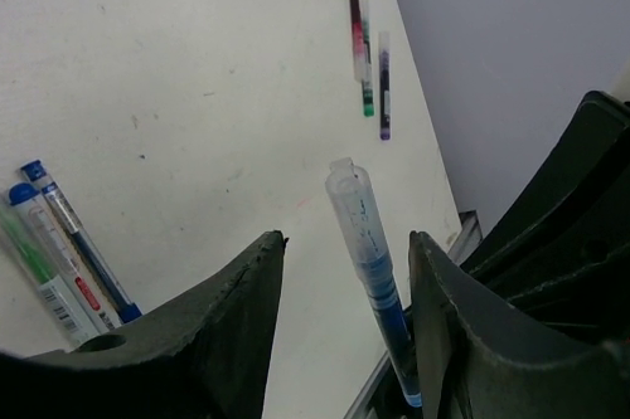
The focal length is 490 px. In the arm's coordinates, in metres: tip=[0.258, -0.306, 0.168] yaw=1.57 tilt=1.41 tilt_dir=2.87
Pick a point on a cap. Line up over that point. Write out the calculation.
Cap: pixel (23, 191)
Spot straight below the gripper: (69, 283)
Offset right in the image ≈ -0.029 m
Offset up in the image ≈ 0.035 m
Image right, in the arm's axes = (cos(yaw), sin(yaw)) = (cos(1.57), sin(1.57)) = (0.001, 1.000)
Image up, in the arm's axes = (-sin(yaw), cos(yaw)) = (-1.000, 0.001)
Move = offset right * image right + offset up * image up = -0.029 * (0.001, 1.000) + 0.035 * (-1.000, 0.001) = (-0.035, -0.029) m
Goal = tip + move = (0.258, -0.306) + (-0.035, -0.029) = (0.223, -0.335) m
Distance to move = sqrt((-0.035)^2 + (-0.029)^2) = 0.045 m
Lined up before moving (within 0.02 m)? 0.045 >= 0.02, so no
